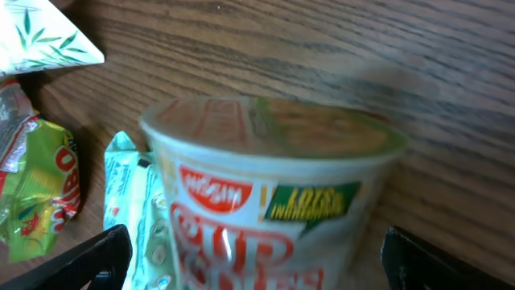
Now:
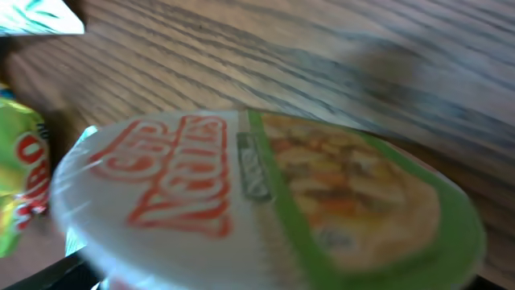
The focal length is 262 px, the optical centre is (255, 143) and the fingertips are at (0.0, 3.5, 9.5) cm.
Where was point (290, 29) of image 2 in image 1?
[263, 44]
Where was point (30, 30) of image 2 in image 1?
[63, 63]
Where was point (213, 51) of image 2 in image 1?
[208, 66]
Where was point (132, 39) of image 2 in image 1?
[143, 63]
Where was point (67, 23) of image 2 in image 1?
[92, 56]
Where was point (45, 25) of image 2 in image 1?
[74, 58]
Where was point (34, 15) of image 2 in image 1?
[66, 52]
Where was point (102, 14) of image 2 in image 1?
[118, 46]
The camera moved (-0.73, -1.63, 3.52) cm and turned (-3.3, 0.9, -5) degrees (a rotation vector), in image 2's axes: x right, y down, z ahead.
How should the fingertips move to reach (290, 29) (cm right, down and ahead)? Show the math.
Same point in image 1: (263, 44)
Lens distortion: small
Without the rotation = (263, 44) rotated by (3.3, -0.9, 5) degrees = (268, 27)
Parallax in x = 268 - 290 = -22 px
Pixels from centre = 268 - 255 = 13 px
Depth = (focal length × move right - pixels from centre × move ahead) / parallax = (262 × (-0.73) - 13 × 3.52) / (-22) = (-191.26 - 45.76) / (-22) = -237.02 / (-22) = 10.8 cm
Right of the camera = (x - centre x) × depth / focal length = (290 - 255) × 10.8 / 262 = 1.4 cm
Down from the camera = (y - centre y) × depth / focal length = (29 - 143) × 10.8 / 262 = -4.7 cm
From the fingertips = (right, down, depth) - fingertips = (1.4, -4.7, 10.8) - (0.0, 3.5, 9.5) = (1.4, -8.2, 1.3) cm
Between the fingers? no
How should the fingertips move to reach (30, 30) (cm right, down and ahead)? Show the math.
Same point in image 1: (63, 63)
Lens distortion: small
Without the rotation = (63, 63) rotated by (3.3, -0.9, 5) degrees = (61, 28)
Parallax in x = 61 - 30 = 31 px
Pixels from centre = 61 - 255 = -194 px
Depth = (focal length × move right - pixels from centre × move ahead) / parallax = (262 × (-0.73) - (-194) × 3.52) / 31 = (-191.26 - (-682.88)) / 31 = 491.62 / 31 = 15.9 cm
Right of the camera ≈ -13.8 cm
Down from the camera ≈ -7.0 cm
From the fingertips = (right, down, depth) - fingertips = (-13.8, -7.0, 15.9) - (0.0, 3.5, 9.5) = (-13.8, -10.5, 6.4) cm
Between the fingers? no
